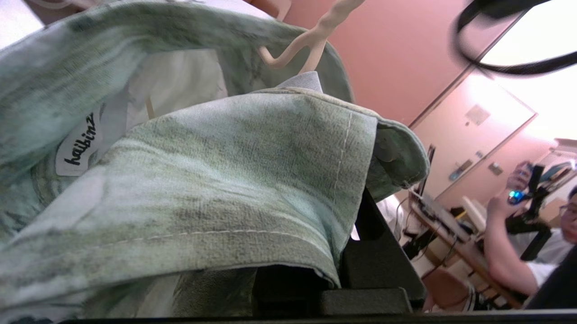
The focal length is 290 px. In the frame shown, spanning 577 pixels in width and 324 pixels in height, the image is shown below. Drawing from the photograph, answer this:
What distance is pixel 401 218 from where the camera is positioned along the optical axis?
1434 millimetres

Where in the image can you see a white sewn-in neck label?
[76,146]
